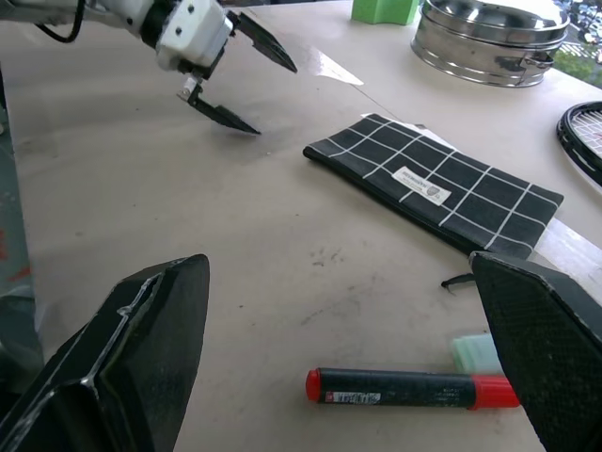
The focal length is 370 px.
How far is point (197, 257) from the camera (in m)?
0.094
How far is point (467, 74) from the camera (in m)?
0.536
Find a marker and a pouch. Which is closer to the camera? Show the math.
Marker: pixel (411, 388), depth ≈ 19.7 cm
Pouch: pixel (435, 186), depth ≈ 33.3 cm
Depths: 19.7 < 33.3
Closer to the camera: marker
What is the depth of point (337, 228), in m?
0.289
